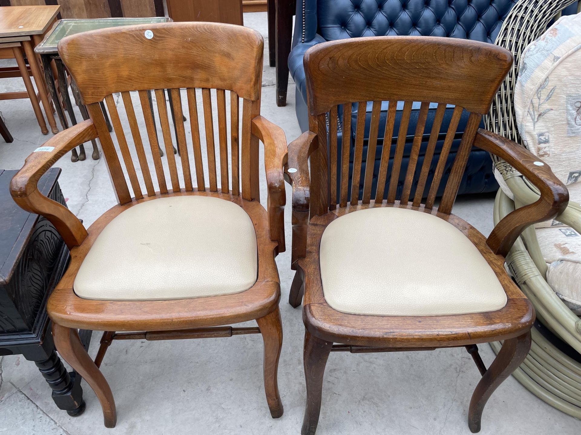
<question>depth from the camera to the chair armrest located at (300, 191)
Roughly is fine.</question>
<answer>~104 cm</answer>
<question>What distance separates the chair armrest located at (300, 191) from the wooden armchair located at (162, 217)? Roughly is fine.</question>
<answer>~37 cm</answer>
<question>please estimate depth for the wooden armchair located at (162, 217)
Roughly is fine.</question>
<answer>~124 cm</answer>
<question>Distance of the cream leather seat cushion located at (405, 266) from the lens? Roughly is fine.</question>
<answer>~113 cm</answer>
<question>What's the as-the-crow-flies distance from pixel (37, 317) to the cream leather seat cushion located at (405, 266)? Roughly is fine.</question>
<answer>~79 cm</answer>
